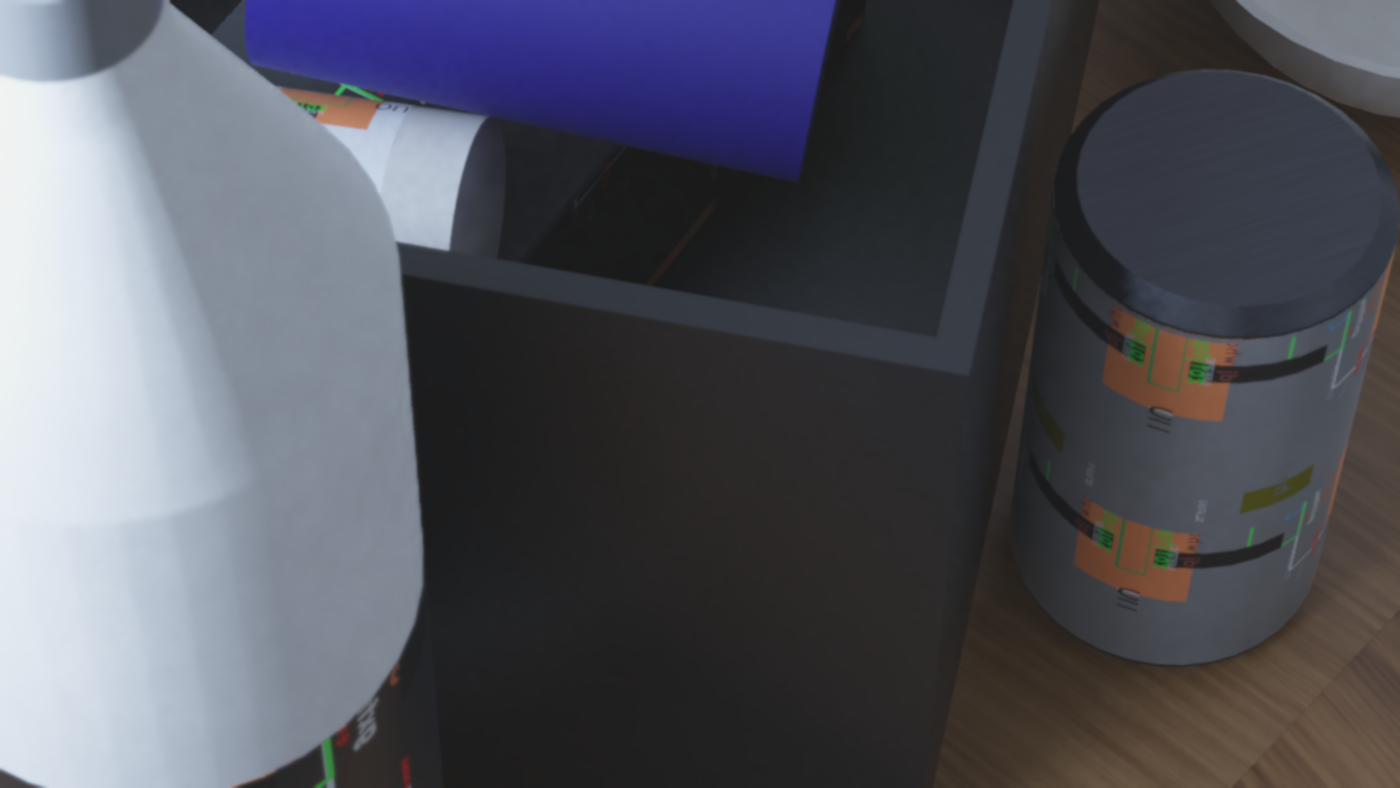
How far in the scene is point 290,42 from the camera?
752mm

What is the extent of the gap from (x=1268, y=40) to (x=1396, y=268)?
60 millimetres

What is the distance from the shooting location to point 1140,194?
740mm

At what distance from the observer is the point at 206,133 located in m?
0.55

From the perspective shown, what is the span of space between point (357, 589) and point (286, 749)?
0.108 feet

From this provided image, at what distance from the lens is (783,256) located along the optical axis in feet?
2.90

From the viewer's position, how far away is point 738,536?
707 millimetres

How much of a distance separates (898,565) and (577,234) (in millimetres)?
147

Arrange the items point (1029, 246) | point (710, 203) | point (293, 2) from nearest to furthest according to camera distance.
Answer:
1. point (293, 2)
2. point (1029, 246)
3. point (710, 203)

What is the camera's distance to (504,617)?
0.75 meters

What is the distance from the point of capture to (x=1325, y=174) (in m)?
0.74

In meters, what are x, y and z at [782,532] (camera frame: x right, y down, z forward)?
(0.015, 0.025, 0.703)

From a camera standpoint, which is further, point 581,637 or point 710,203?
point 710,203

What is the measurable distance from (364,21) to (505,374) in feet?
0.31

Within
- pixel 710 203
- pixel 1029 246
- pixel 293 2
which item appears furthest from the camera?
pixel 710 203

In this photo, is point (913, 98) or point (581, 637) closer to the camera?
point (581, 637)

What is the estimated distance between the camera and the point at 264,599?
587mm

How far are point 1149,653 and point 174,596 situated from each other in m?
0.29

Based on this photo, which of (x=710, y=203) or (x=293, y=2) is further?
(x=710, y=203)

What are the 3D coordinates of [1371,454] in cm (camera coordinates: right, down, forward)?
(14.7, 1.3, 85.5)

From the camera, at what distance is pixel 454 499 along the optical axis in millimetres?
717

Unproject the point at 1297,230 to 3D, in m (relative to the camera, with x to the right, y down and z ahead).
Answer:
(0.113, -0.031, 0.735)

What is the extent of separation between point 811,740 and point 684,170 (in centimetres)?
15.8
